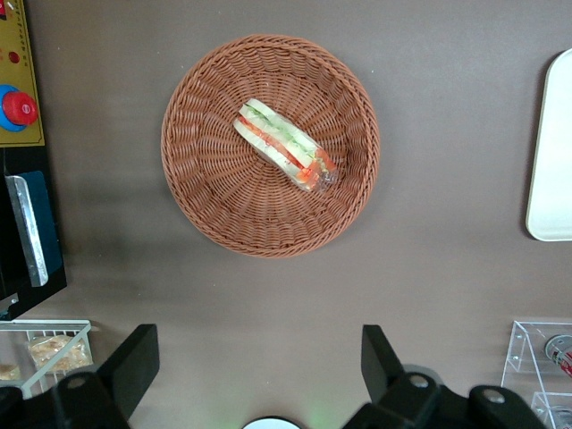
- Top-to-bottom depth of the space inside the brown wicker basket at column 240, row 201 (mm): 48 mm
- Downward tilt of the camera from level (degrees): 74 deg
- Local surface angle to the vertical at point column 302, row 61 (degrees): 27 deg
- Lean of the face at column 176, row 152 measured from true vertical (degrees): 23 deg
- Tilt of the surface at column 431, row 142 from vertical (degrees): 90 deg
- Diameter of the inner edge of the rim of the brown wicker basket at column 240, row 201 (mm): 272 mm
